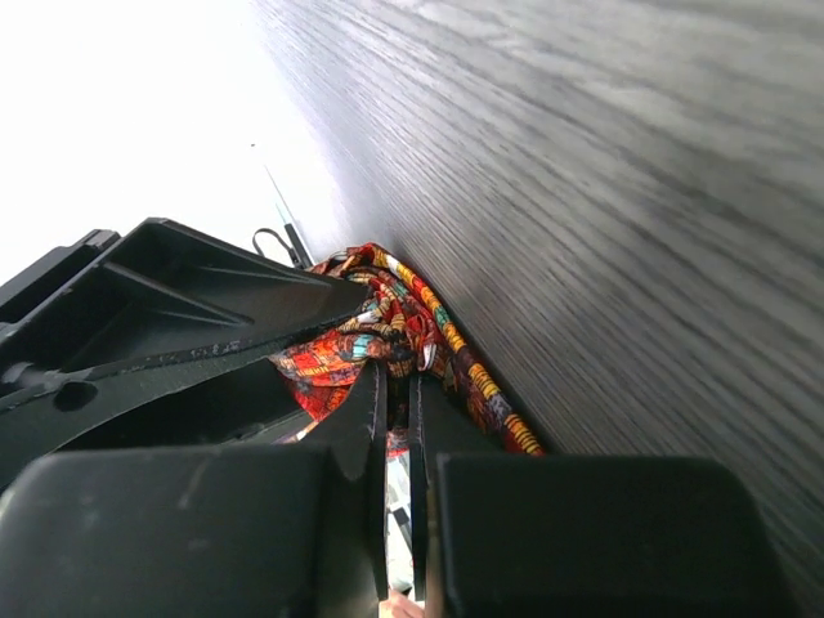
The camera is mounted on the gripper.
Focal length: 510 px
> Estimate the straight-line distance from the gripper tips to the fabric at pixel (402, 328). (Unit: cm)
2.3 cm
